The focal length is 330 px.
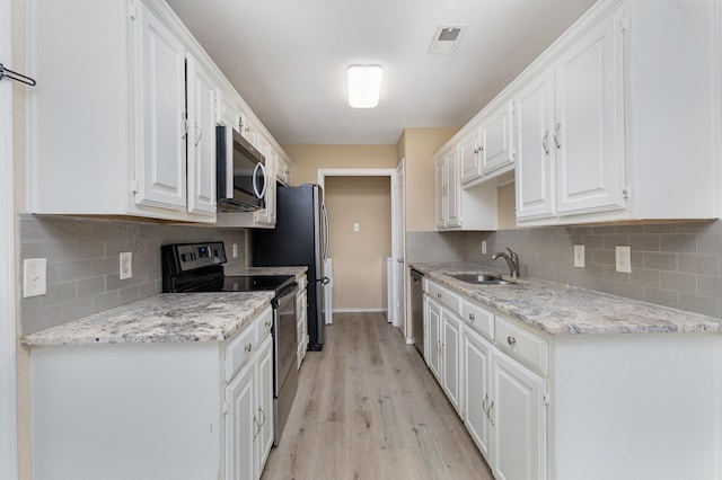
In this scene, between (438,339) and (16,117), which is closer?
(16,117)

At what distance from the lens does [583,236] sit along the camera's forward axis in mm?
1823

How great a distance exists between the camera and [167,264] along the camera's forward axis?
182cm

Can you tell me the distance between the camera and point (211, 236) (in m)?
2.52

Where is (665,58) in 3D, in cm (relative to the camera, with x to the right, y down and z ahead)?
(107, -64, 116)

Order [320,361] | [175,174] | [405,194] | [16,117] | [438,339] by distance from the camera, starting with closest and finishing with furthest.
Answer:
[16,117], [175,174], [438,339], [320,361], [405,194]

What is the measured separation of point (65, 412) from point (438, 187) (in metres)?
3.22

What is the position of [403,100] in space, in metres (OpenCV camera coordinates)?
(0.38, -1.24, 2.96)

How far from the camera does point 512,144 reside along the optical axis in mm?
1986

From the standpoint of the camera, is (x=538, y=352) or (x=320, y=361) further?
(x=320, y=361)

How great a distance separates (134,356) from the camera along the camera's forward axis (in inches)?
43.1

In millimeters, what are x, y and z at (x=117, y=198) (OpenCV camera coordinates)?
(-815, -138, 1111)

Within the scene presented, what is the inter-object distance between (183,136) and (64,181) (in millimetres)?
471

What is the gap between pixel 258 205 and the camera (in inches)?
86.5

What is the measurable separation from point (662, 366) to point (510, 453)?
2.22 ft

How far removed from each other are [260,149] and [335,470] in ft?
7.49

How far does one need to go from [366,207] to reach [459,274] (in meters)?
2.70

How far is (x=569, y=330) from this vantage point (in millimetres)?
1113

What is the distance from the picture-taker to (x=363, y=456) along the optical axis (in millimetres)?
1814

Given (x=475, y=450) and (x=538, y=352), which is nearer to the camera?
(x=538, y=352)

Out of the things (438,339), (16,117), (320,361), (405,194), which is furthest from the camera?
(405,194)

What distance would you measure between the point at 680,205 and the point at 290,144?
3.83 meters

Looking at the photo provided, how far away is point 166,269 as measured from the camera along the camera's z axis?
5.98ft
